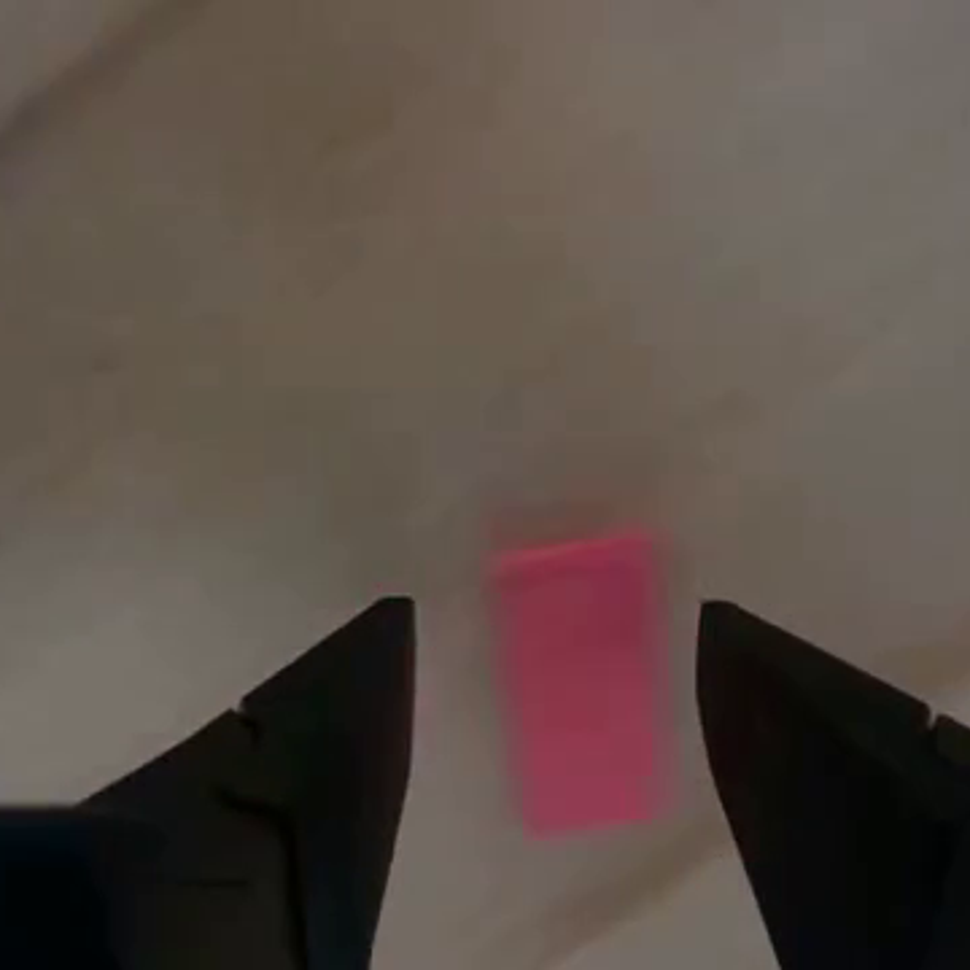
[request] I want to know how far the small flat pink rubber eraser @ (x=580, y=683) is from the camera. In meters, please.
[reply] 0.128 m
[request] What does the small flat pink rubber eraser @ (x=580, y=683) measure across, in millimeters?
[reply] 24 mm
